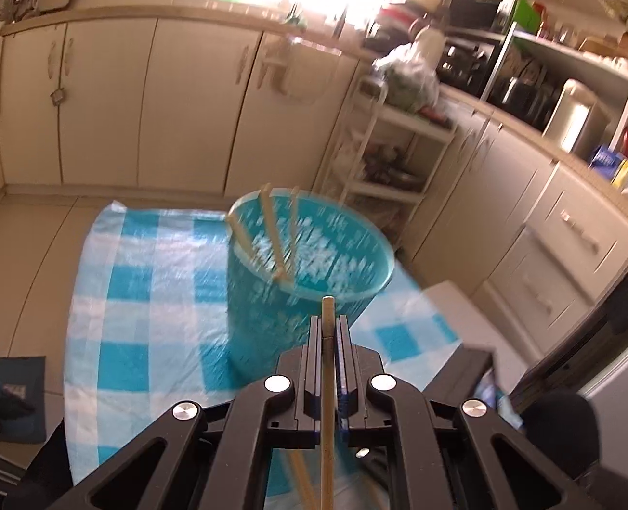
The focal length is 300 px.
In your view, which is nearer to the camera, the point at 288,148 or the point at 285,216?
the point at 285,216

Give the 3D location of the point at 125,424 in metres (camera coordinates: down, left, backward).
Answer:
(0.151, 0.167, -0.191)

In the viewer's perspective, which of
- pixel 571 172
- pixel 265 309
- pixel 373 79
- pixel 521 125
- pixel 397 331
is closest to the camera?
pixel 265 309

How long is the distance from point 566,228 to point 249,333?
0.798 m

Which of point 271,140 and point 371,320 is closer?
point 371,320

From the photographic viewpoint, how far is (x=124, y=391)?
0.214m

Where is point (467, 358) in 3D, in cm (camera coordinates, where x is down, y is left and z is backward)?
(7.2, -10.6, -17.7)

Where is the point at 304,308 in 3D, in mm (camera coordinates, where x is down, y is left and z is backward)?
(34, 6, -185)

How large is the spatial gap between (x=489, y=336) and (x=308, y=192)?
905 millimetres

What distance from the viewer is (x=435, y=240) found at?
1079 mm

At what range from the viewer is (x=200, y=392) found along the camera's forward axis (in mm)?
247

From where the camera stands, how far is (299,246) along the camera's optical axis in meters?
0.292

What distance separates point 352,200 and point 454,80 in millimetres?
791

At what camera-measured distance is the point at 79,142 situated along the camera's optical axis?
79.3 cm

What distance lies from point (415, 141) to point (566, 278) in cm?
82.4

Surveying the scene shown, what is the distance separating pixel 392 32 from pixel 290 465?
1.588m

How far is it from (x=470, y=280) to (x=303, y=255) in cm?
82.8

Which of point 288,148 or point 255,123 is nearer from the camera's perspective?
point 255,123

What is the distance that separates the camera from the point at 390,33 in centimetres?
112.3

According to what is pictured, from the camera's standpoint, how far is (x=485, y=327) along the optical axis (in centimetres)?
71.6

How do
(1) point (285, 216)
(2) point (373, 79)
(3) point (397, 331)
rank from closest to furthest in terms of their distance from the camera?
(1) point (285, 216)
(3) point (397, 331)
(2) point (373, 79)

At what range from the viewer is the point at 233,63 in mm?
815

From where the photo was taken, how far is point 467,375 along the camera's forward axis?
0.160 meters
